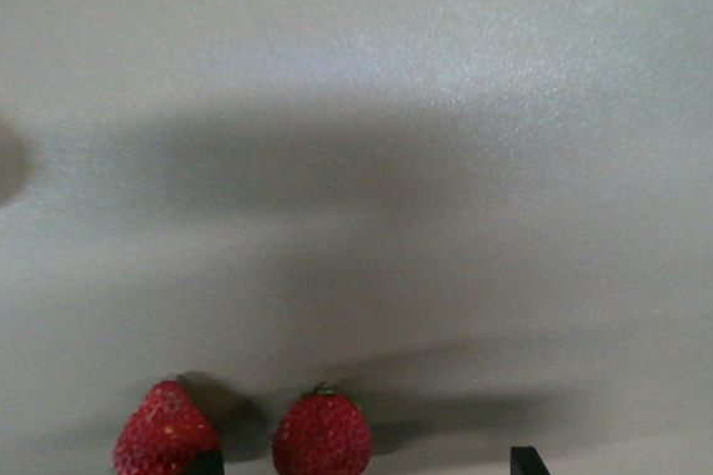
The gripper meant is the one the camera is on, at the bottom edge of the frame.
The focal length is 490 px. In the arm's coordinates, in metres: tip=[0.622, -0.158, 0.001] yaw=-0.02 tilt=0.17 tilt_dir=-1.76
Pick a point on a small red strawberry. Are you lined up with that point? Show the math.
Small red strawberry: pixel (323, 439)
Spot straight below the gripper: (368, 457)
Gap right in the image ≈ -0.013 m
Gap up in the image ≈ 0.012 m
Image right, in the arm's axes = (cos(yaw), sin(yaw)) = (cos(-0.02), sin(-0.02)) = (1.000, -0.020)
Image up, in the arm's axes = (-sin(yaw), cos(yaw)) = (0.020, 1.000)
Move = gap right × image right + gap up × image up = -0.013 × (1.000, -0.020) + 0.012 × (0.020, 1.000) = (-0.013, 0.012) m
Target = tip + move = (0.622, -0.158) + (-0.013, 0.012) = (0.609, -0.146) m
Length of the move = √((-0.013)² + 0.012²) = 0.018 m
Lined up (within 0.02 m)? 0.018 < 0.02, so yes
